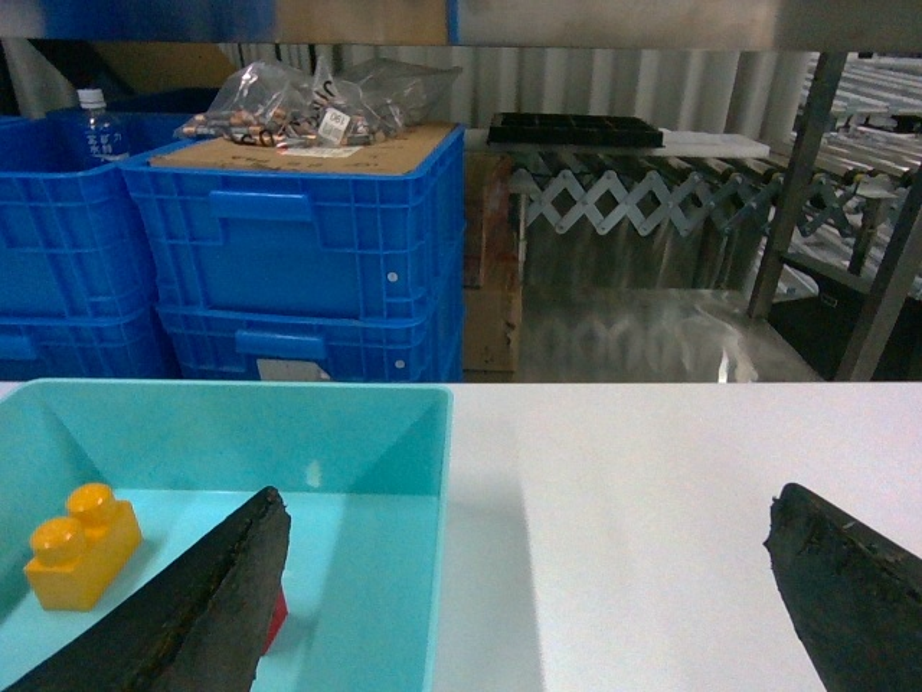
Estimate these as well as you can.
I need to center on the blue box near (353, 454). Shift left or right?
left
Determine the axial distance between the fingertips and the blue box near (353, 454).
10.6in
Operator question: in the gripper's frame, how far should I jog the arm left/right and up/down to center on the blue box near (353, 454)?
4.0in left / 8.5in down
